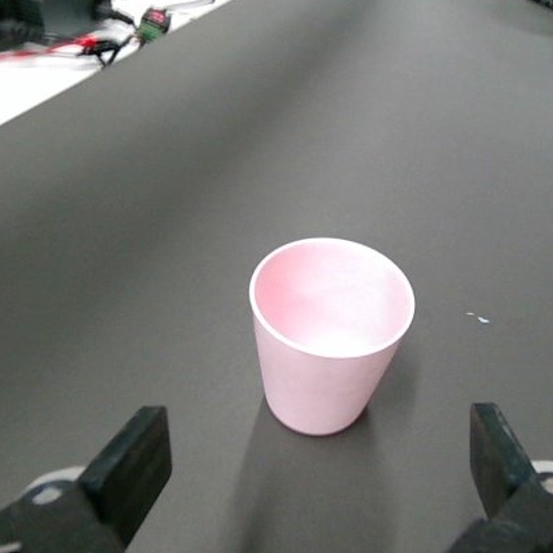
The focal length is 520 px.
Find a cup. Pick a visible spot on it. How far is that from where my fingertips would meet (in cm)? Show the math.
Where the fingertips would meet: at (322, 439), depth ≈ 16.4 cm
Cup: at (331, 301), depth ≈ 29.0 cm
Forward = object depth - fingertip depth = 29.0 - 16.4 = 12.6 cm
Right of the fingertips ≈ -0.3 cm
Down from the fingertips ≈ -3.0 cm
Distance = √(forward² + right² + down²) = √(12.6² + (-0.3)² + (-3.0)²) = 13.0 cm
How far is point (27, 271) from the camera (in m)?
0.328
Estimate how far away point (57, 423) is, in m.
0.256
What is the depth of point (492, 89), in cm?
68.4
